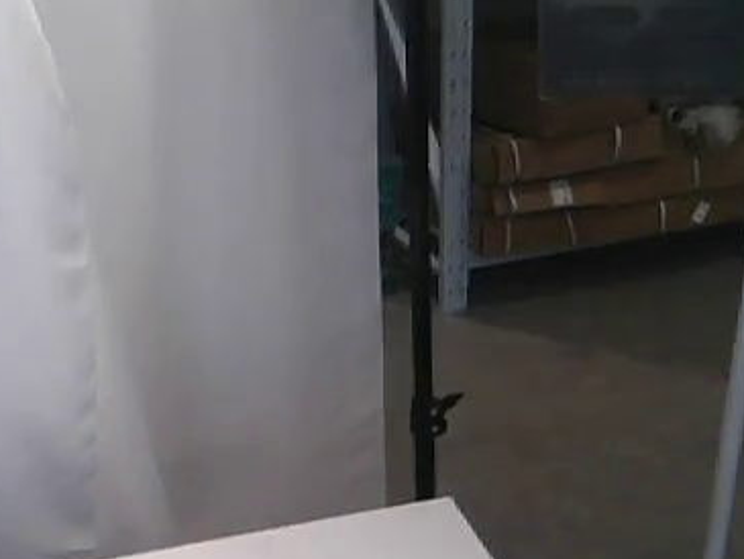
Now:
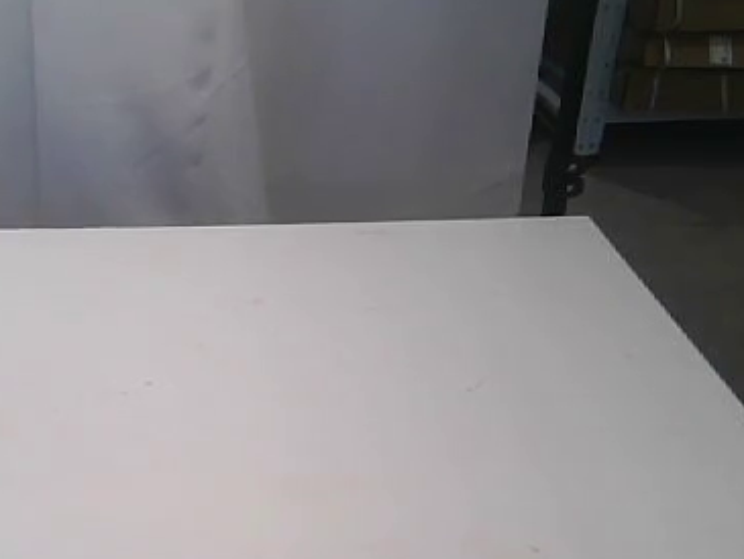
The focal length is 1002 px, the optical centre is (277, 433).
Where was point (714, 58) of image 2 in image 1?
[556, 200]
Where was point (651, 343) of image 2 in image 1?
out of view
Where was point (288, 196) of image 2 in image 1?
[181, 477]
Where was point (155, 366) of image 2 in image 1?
out of view
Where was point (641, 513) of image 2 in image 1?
out of view
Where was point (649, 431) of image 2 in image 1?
out of view
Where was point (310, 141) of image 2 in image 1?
[194, 427]
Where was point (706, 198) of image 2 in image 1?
[572, 328]
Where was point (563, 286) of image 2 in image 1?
out of view
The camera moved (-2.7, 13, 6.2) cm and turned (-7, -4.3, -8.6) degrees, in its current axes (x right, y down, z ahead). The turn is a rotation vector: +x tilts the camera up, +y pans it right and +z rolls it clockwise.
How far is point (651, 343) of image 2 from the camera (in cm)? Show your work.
Match in image 1: out of view, so can't triangulate
Depth: about 55.3 cm
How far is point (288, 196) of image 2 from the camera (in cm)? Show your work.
Match in image 1: (181, 477)
Lens distortion: small
Corrected for the turn = (181, 477) rotated by (7, 4.3, 8.6) degrees = (260, 346)
Parallax in y = 346 - 196 = 150 px
Pixels from centre = 346 - 433 = -87 px
Depth = (focal length * move down - pixels from centre * move ahead) / parallax = (1002 * 13 - (-87) * 6.2) / 150 = (13026 - (-539.4)) / 150 = 13565.4 / 150 = 90.4 cm
